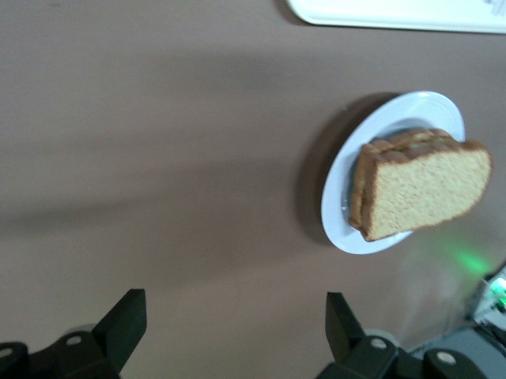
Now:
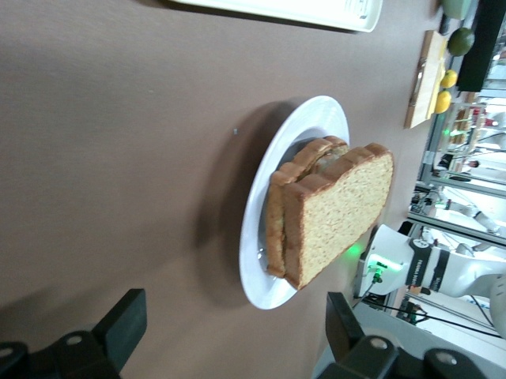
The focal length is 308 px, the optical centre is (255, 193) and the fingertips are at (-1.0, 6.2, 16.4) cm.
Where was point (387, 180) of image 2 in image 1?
[480, 176]
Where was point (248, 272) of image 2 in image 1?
[329, 213]
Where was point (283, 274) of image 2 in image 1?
[359, 226]
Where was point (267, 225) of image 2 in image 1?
[354, 183]
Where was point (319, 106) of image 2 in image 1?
[425, 100]
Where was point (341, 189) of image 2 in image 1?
[418, 169]
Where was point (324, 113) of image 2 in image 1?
[431, 107]
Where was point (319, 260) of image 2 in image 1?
[391, 223]
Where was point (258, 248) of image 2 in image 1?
[342, 199]
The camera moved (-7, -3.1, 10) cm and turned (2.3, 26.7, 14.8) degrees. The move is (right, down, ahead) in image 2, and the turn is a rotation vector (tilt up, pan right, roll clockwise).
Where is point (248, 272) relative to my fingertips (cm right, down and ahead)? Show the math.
In image 1: (329, 213)
Lens distortion: small
Corrected for the turn = (329, 213) rotated by (-2.3, -26.7, -14.8) degrees = (189, 225)
Disparity in x = 189 - 248 = -59 px
Pixels from centre = 189 - 255 = -66 px
Depth = (focal length · move right - pixels from centre · move ahead) / disparity = (308 · (-7) - (-66) · 10) / (-59) = (-2156 - (-660)) / (-59) = -1496 / (-59) = 25.4 cm
Right of the camera = (x - centre x) · depth / focal length = (248 - 255) · 25.4 / 308 = -0.6 cm
Down from the camera = (y - centre y) · depth / focal length = (272 - 193) · 25.4 / 308 = 6.5 cm
From the fingertips = (right, down, depth) - fingertips = (-0.6, 6.5, 25.4) - (-1.0, 6.2, 16.4) = (0.4, 0.3, 9.0) cm
Would closing now pinch that exact spot? no
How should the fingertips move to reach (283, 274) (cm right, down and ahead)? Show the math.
In image 1: (359, 226)
Lens distortion: small
Corrected for the turn = (359, 226) rotated by (-2.3, -26.7, -14.8) degrees = (219, 228)
Disparity in x = 219 - 283 = -64 px
Pixels from centre = 219 - 255 = -36 px
Depth = (focal length · move right - pixels from centre · move ahead) / disparity = (308 · (-7) - (-36) · 10) / (-64) = (-2156 - (-360)) / (-64) = -1796 / (-64) = 28.1 cm
Right of the camera = (x - centre x) · depth / focal length = (283 - 255) · 28.1 / 308 = 2.6 cm
Down from the camera = (y - centre y) · depth / focal length = (274 - 193) · 28.1 / 308 = 7.4 cm
From the fingertips = (right, down, depth) - fingertips = (2.6, 7.4, 28.1) - (-1.0, 6.2, 16.4) = (3.6, 1.2, 11.7) cm
Would closing now pinch that exact spot? no
